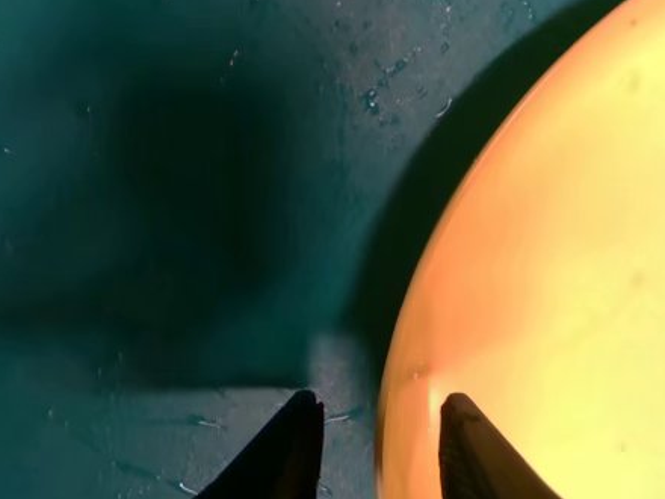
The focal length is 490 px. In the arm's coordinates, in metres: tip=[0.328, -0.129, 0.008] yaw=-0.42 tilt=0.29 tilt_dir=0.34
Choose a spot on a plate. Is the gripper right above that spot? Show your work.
Plate: at (652, 271)
Spot straight below the gripper: (364, 380)
Error right in the image ~ 0.067 m
Error up in the image ~ 0.022 m
Image right, in the arm's axes = (cos(yaw), sin(yaw)) = (cos(-0.42), sin(-0.42)) = (0.913, -0.408)
Image up, in the arm's axes = (-sin(yaw), cos(yaw)) = (0.408, 0.913)
Move = error right * image right + error up * image up = 0.067 * (0.913, -0.408) + 0.022 * (0.408, 0.913) = (0.070, -0.007) m
New position = tip + move = (0.328, -0.129) + (0.070, -0.007) = (0.398, -0.136) m
Length of the move = sqrt(0.070**2 + (-0.007)**2) = 0.070 m
Lined up (within 0.02 m)? 0.070 >= 0.02, so no
